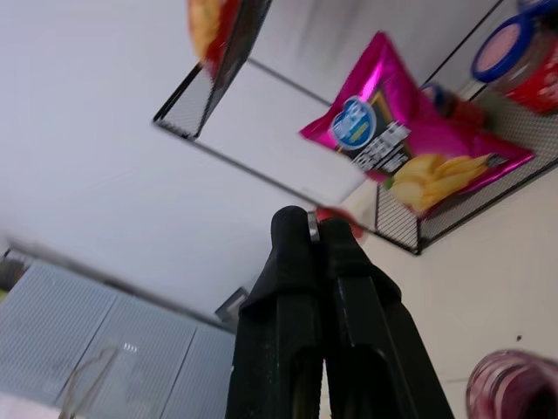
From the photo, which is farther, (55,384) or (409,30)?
(55,384)

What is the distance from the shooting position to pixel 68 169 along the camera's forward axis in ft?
3.06

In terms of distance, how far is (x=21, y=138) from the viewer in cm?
87.5

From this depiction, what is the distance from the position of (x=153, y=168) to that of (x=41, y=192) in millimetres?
493

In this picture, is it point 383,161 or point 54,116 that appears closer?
point 383,161

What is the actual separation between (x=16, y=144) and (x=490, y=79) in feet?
3.49

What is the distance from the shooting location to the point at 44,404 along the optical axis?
122.6cm

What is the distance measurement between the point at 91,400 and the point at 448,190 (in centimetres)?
146.8

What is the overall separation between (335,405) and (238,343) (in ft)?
0.07

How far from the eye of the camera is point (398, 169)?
0.36 metres

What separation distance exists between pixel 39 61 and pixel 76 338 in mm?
1107

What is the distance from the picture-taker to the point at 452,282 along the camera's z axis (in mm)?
347

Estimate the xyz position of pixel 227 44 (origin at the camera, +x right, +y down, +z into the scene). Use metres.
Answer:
(-0.040, -0.140, 0.290)

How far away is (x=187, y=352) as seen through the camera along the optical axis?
1480 millimetres

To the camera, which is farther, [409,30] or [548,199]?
[409,30]

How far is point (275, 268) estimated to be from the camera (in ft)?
0.24

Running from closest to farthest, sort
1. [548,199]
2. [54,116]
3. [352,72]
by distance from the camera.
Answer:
[548,199]
[352,72]
[54,116]

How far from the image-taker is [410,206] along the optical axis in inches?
15.57

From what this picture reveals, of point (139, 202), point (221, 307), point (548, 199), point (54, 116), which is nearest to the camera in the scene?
point (548, 199)

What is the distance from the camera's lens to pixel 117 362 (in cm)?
136.6

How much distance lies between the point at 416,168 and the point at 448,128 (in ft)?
0.15

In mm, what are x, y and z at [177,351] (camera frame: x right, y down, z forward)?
(-417, 609, 1469)

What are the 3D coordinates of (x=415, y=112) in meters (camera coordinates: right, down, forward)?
(0.133, -0.092, 0.323)
